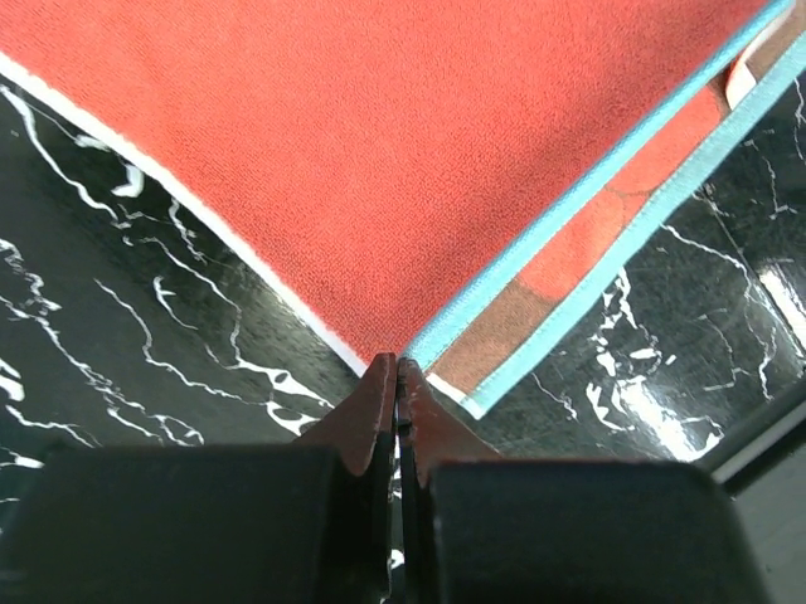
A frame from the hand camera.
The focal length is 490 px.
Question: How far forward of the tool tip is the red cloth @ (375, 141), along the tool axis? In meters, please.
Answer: 0.097

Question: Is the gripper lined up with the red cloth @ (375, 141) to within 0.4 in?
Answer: Nope.

